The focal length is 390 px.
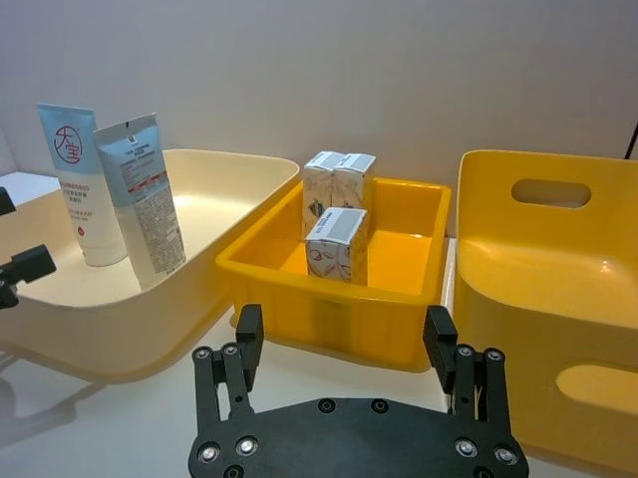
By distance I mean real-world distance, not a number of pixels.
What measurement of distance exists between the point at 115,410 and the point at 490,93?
0.460 metres

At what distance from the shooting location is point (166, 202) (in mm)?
367

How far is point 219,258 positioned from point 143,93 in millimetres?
388

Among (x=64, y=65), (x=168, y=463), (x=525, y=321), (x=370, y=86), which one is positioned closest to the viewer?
(x=525, y=321)

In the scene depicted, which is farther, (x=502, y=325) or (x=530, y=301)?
(x=530, y=301)

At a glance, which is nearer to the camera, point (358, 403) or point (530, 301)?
point (358, 403)

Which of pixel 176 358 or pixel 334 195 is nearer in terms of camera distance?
pixel 176 358

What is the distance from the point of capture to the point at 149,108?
591 mm

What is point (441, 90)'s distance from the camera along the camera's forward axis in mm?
437

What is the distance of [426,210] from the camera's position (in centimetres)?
48.3

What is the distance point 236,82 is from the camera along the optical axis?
0.521 m

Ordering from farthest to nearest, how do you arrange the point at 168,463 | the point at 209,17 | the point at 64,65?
the point at 64,65
the point at 209,17
the point at 168,463

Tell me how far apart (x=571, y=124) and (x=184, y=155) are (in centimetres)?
50.6

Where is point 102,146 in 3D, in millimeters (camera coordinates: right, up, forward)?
(-170, 72, 303)

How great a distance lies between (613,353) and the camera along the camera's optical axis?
189mm

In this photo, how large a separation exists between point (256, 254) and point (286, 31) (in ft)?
0.917

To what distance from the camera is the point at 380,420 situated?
0.114 metres

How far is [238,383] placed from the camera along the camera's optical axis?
13.9 cm

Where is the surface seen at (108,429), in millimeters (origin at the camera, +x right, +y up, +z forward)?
(-150, -135, 273)

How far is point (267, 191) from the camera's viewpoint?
571 mm

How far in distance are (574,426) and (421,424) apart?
171 millimetres

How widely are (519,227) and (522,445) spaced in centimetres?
27.8

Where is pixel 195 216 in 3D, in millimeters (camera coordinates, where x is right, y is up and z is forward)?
(-182, 33, 570)
